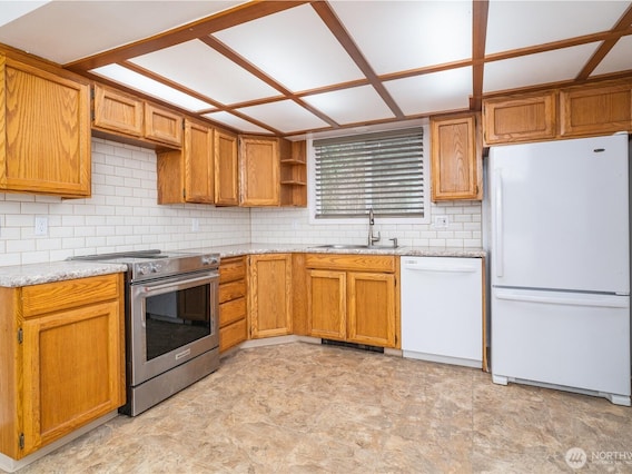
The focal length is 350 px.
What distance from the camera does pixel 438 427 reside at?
206 centimetres

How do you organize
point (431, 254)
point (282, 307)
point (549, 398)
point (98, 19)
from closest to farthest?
point (98, 19), point (549, 398), point (431, 254), point (282, 307)

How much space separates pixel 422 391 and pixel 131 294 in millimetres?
2077

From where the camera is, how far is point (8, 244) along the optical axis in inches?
81.8

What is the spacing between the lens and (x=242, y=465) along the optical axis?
68.6 inches

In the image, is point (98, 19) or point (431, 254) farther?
point (431, 254)

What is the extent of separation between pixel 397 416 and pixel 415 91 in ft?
7.46

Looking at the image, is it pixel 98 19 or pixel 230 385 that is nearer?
pixel 98 19

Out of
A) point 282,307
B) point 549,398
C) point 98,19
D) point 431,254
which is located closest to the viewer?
point 98,19

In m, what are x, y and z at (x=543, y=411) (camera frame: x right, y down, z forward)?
(1.44, 1.10, 2.24)

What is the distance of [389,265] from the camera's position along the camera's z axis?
315 cm

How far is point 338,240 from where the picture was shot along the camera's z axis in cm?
405

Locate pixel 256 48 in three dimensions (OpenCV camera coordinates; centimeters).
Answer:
(-34, -106, 197)

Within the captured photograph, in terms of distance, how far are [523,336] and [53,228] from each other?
3349mm

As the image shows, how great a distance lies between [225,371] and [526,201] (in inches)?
105

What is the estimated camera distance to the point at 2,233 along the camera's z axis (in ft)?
6.74

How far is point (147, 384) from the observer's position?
225cm

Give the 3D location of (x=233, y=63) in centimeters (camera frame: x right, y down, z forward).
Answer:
(-51, -106, 215)

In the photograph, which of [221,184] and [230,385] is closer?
[230,385]

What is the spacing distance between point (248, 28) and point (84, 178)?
139 cm

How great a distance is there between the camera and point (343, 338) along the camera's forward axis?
335 cm

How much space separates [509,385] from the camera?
261 cm

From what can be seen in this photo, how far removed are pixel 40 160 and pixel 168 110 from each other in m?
1.11
